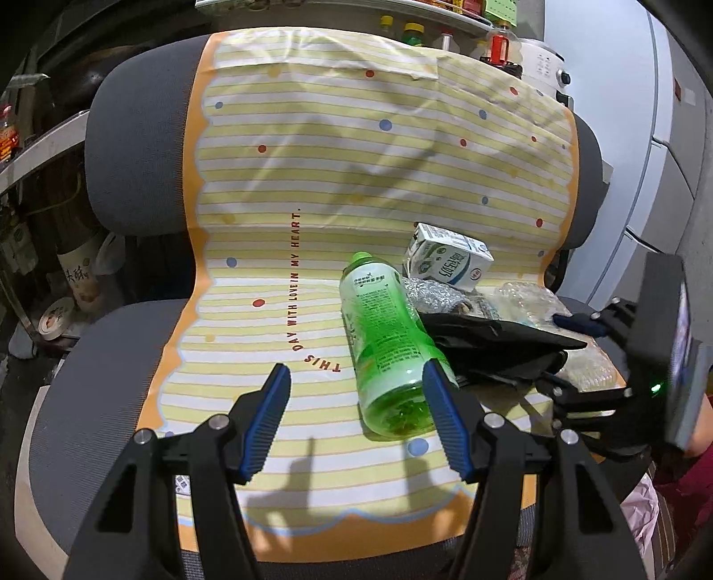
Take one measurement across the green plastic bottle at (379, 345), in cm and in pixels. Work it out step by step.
True span ≈ 6.0 cm
Edge pixels: (350, 351), (429, 336)
Span in the image = √((429 - 350)² + (351 - 336)²) = 80 px
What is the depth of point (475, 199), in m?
0.33
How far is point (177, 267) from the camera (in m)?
0.34
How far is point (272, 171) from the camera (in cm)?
28.3
